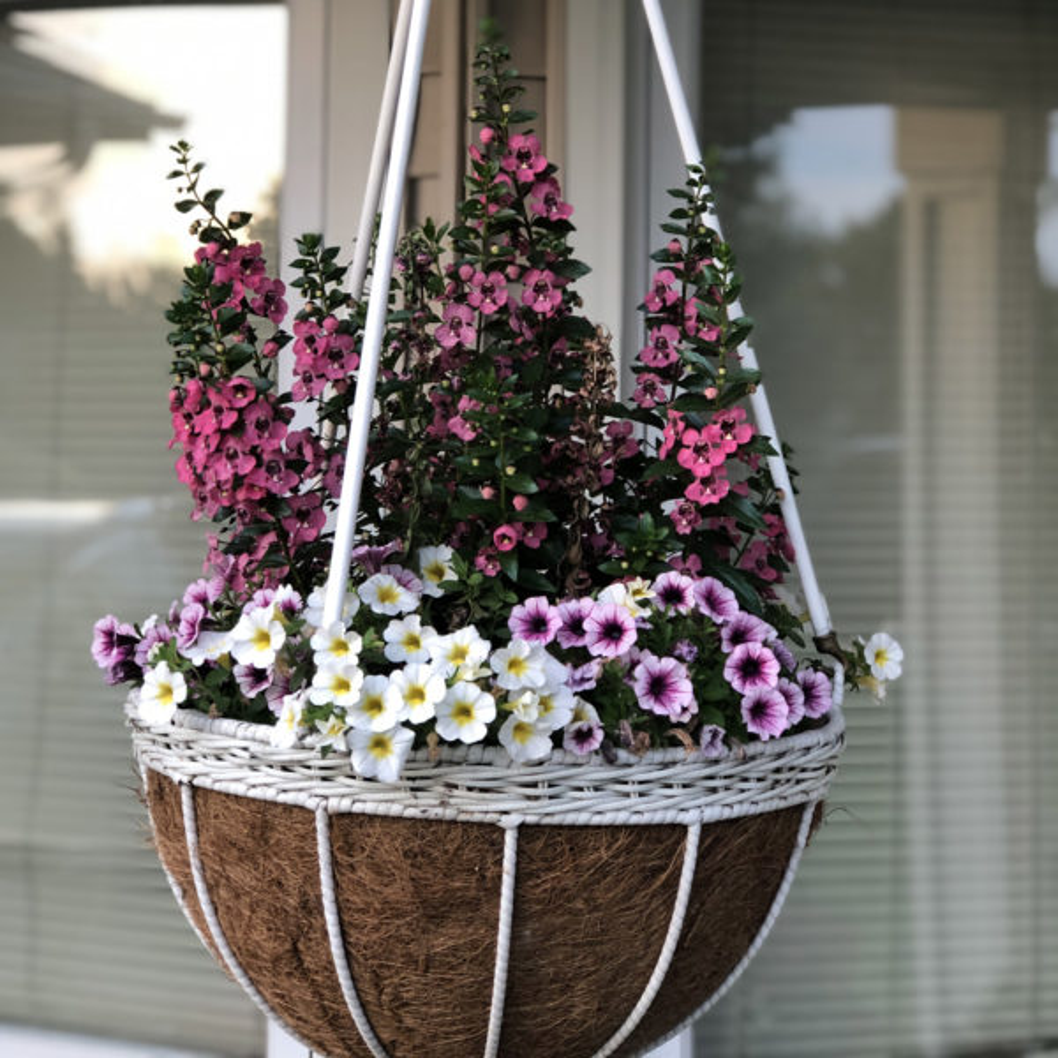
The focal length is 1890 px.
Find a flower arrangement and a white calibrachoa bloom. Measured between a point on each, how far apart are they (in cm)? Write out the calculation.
Flower arrangement: at (480, 498), depth ~ 95.6 cm
White calibrachoa bloom: at (464, 713), depth ~ 85.1 cm
Offset across the image ~ 9.9 cm
Depth offset = 95.6 - 85.1 = 10.5 cm
Total distance = sqrt(offset across the image**2 + depth offset**2) = sqrt(9.9**2 + 10.5**2) = 14.4 cm
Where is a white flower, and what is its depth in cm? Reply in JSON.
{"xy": [379, 752], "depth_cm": 84.1}
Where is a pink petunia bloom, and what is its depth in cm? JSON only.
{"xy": [663, 686], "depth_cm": 88.7}
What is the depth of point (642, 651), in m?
0.913
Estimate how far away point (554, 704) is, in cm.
85.9
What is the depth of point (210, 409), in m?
0.969
